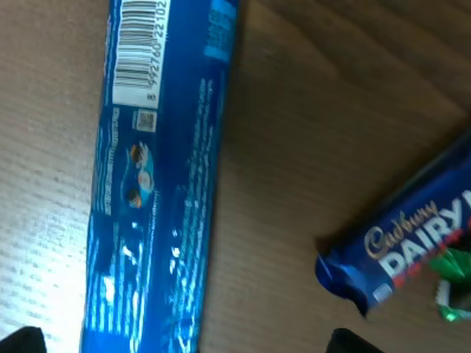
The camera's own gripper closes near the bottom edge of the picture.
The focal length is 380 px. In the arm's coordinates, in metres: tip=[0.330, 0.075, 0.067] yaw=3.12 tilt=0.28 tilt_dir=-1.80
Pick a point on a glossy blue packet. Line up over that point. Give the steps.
Glossy blue packet: pixel (170, 36)
Where the gripper would land: (171, 270)
Error right in the picture: about -0.001 m
Error up in the picture: about 0.085 m
Picture right, in the arm's axes = (cos(yaw), sin(yaw)) = (cos(3.12), sin(3.12)) = (-1.000, 0.022)
Picture up, in the arm's axes = (-sin(yaw), cos(yaw)) = (-0.022, -1.000)
Move = error right * picture right + error up * picture up = -0.001 * (-1.000, 0.022) + 0.085 * (-0.022, -1.000) = (-0.001, -0.085) m
New position = tip + move = (0.330, 0.075) + (-0.001, -0.085) = (0.329, -0.010) m
Length of the move = sqrt((-0.001)^2 + (-0.085)^2) = 0.085 m
Lined up to begin with (within 0.02 m)? 0.085 >= 0.02, so no
